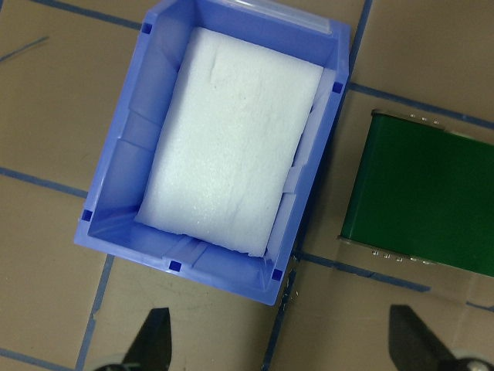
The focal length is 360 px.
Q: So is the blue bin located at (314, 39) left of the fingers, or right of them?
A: Right
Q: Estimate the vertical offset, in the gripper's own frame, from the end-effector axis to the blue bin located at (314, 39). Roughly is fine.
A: Up 20 cm
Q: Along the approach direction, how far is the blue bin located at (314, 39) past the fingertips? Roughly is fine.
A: 28 cm
